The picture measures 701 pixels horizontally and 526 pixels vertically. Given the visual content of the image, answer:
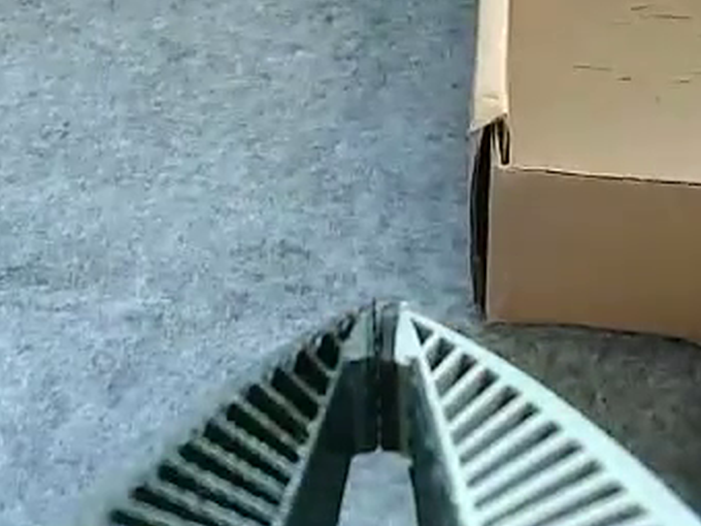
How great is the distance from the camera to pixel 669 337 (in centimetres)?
19.7

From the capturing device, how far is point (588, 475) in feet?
0.308

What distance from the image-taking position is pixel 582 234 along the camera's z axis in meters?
0.165

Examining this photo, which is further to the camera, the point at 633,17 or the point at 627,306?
the point at 633,17

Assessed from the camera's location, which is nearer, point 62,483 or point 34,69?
point 62,483

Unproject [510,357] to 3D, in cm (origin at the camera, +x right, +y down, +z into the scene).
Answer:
(3.4, 2.0, 19.9)

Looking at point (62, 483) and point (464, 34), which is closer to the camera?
point (62, 483)

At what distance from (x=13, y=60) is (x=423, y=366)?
18.1cm

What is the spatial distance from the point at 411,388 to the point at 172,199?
0.126 m

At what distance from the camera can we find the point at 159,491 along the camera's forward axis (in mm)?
93

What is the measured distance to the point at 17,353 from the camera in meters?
0.206

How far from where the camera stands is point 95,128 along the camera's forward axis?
0.780 ft

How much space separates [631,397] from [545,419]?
99mm

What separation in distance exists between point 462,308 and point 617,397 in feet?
0.123

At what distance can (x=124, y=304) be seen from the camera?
0.211 meters

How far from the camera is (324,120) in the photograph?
237 mm

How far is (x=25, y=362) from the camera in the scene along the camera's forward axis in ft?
0.672

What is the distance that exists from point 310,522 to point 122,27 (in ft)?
0.621

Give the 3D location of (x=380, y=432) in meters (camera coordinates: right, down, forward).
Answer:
(0.004, 0.022, 0.123)

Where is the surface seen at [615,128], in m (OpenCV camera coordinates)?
(0.067, -0.034, 0.230)

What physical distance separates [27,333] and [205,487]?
12.7cm
